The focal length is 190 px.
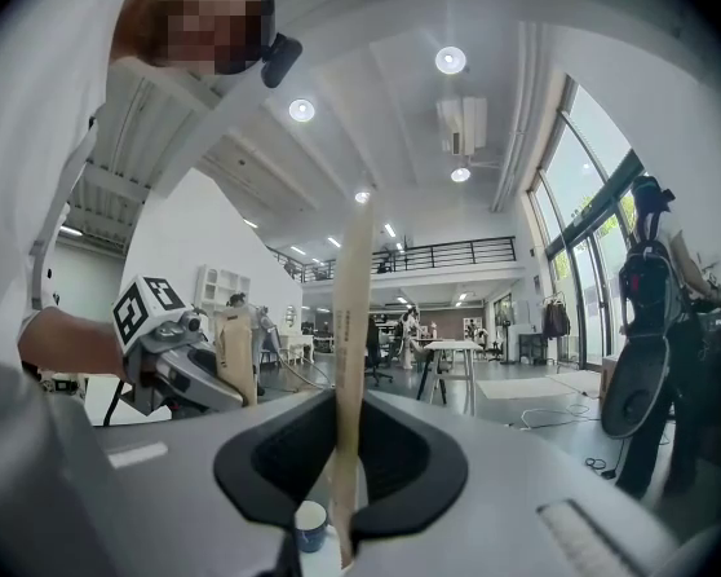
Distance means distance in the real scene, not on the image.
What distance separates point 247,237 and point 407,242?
4.95 m

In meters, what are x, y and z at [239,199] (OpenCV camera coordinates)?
(-4.598, -3.458, 6.355)

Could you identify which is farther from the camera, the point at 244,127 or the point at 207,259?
the point at 244,127

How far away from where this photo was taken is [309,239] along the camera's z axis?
25.796 feet

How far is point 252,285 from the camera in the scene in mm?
3782

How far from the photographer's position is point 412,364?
4480mm

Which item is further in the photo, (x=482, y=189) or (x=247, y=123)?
(x=482, y=189)

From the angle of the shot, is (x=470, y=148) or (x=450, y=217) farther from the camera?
(x=450, y=217)

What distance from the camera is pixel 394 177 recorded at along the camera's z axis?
5913mm

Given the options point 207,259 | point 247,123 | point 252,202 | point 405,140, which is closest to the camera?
point 207,259

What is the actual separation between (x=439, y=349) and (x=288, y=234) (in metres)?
7.93

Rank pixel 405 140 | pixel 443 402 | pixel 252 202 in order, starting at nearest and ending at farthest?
pixel 443 402 → pixel 405 140 → pixel 252 202

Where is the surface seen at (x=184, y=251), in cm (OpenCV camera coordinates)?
(-295.6, -64.9, 253.7)

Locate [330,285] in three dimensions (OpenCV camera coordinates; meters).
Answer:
(-1.084, -0.120, 6.891)

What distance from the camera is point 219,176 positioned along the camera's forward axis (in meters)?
4.98

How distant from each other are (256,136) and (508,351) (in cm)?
887.4

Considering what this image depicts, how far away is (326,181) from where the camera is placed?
6073 mm

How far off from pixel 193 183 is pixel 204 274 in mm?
1736

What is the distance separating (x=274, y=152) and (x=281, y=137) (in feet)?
1.86

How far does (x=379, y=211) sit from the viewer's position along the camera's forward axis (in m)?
6.74

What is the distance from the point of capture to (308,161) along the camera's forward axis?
516.6 centimetres

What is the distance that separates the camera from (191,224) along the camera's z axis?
2.64 meters

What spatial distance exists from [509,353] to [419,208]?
527.7 centimetres
